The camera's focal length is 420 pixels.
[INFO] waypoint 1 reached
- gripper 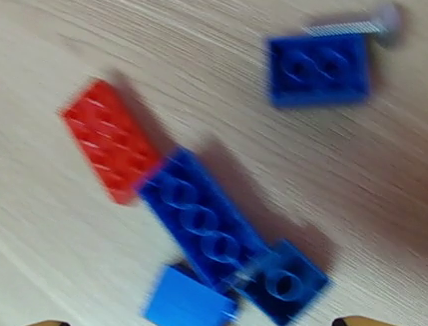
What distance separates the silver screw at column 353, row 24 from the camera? 19.7cm
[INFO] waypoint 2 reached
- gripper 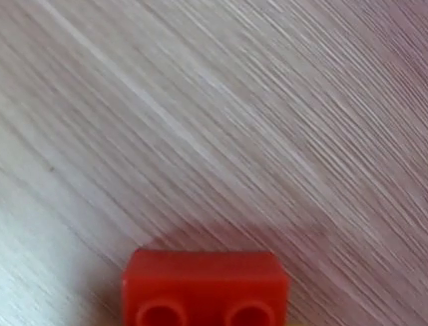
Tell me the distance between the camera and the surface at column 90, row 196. 9.2cm
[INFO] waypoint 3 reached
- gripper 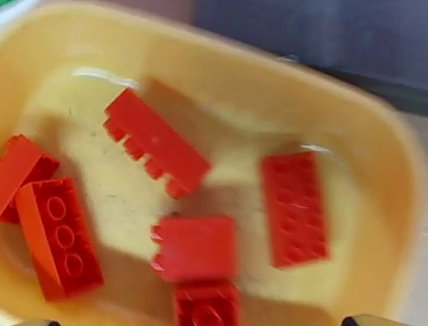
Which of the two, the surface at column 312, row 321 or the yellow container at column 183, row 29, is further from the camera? the surface at column 312, row 321
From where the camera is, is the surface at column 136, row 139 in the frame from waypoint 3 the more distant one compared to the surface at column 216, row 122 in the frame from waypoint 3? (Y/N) N
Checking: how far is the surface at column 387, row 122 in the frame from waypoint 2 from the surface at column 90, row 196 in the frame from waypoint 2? 7.2cm
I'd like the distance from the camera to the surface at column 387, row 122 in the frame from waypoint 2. 9.4cm
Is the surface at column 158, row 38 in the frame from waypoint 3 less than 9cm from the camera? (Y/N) N
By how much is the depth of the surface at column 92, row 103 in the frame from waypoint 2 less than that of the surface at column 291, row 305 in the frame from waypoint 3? 15.3cm
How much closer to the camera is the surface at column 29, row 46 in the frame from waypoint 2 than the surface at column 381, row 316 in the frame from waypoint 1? 10.0cm
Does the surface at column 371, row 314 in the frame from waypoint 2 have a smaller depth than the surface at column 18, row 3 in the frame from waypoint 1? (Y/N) Y
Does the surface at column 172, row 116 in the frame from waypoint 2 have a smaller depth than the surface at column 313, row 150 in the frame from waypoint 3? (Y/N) Y
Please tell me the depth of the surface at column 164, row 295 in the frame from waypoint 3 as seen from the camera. 23.8cm
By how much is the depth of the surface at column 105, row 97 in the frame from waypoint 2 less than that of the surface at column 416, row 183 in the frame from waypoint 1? 10.2cm
